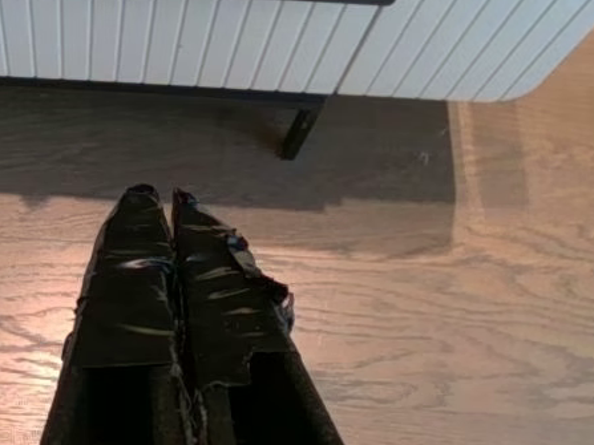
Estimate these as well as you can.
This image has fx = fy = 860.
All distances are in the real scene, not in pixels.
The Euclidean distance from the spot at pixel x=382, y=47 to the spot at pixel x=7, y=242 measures 34 cm.
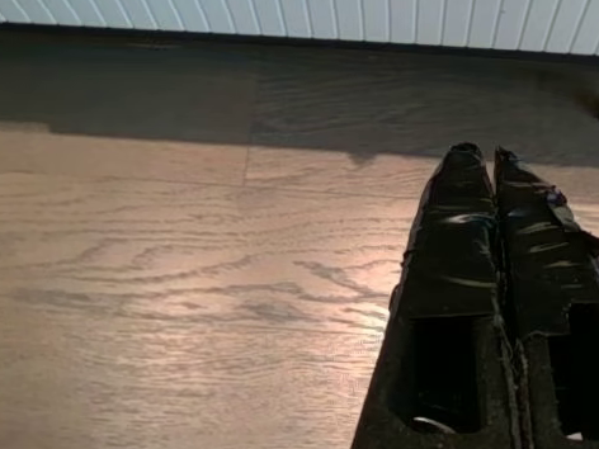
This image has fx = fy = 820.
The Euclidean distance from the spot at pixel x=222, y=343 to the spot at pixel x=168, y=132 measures 21 cm.
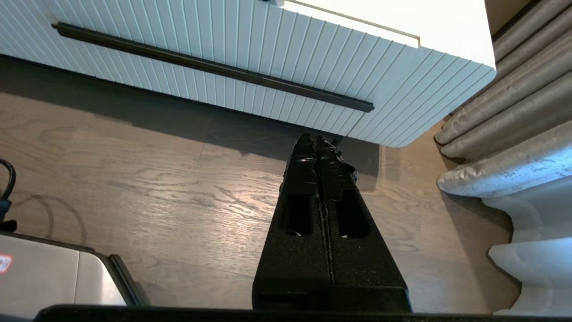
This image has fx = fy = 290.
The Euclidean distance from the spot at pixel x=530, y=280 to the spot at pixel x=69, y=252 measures 97 cm.
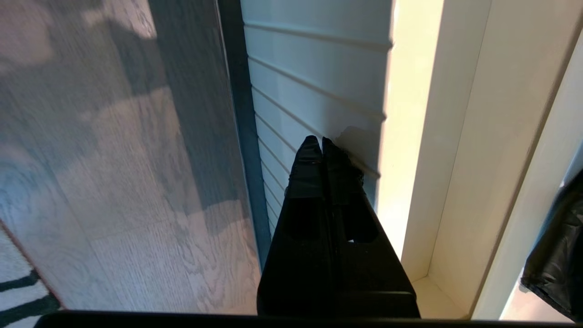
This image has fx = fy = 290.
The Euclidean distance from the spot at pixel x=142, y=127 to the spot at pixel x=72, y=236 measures 22 cm.
